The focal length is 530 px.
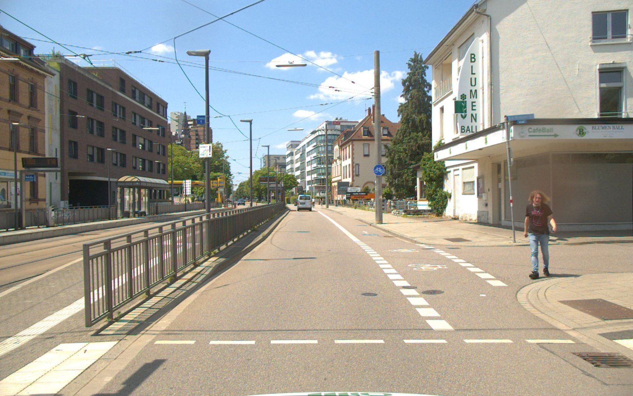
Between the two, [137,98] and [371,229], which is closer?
[371,229]

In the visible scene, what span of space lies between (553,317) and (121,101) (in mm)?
68963

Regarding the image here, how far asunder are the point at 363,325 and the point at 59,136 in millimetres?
52275

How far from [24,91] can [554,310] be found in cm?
4776

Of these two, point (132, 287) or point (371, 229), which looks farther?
point (371, 229)

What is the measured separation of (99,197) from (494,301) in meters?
63.7

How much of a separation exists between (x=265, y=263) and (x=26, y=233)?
47.1ft

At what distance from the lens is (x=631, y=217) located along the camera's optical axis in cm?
1914

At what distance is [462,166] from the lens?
96.6 feet

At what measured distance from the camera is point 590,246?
14.8 meters

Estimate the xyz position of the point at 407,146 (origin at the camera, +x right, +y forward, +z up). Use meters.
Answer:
(8.80, 54.47, 4.71)

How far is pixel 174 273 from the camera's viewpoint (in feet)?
29.4

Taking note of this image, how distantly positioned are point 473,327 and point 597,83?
1016 inches

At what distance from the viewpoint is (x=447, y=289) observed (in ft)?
28.6

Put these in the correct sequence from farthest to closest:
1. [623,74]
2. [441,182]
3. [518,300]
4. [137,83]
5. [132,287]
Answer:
[137,83], [441,182], [623,74], [518,300], [132,287]

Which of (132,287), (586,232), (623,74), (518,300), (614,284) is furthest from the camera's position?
(623,74)

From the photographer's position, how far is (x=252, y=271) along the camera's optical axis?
1074 centimetres

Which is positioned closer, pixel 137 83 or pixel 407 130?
pixel 407 130

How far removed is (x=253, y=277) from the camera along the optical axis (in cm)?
995

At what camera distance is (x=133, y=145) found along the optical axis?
72708 mm

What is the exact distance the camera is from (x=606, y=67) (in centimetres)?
2415

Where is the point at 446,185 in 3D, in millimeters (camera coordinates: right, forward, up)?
(7731, 32870, 533)

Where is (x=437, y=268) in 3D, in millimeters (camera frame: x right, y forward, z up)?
(2387, 10926, -1442)
